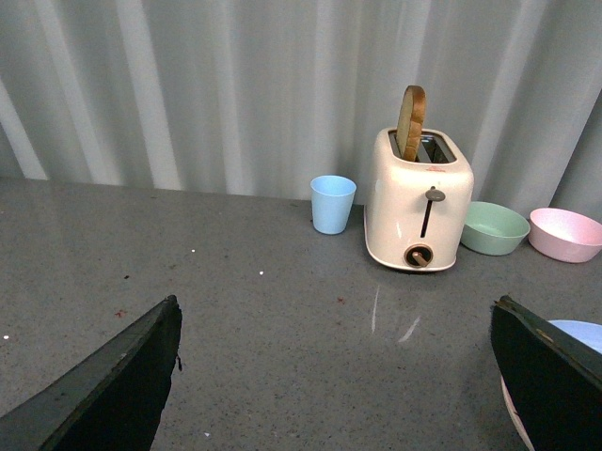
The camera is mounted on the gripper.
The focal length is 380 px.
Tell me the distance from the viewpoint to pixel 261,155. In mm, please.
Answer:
741 millimeters
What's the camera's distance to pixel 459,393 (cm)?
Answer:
39.0 centimeters
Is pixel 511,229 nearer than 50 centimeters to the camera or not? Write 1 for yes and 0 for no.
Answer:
0
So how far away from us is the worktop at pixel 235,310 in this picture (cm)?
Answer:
48.8 centimeters
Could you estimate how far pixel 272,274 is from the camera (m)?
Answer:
0.553 meters
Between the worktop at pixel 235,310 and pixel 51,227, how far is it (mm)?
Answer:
410 millimeters
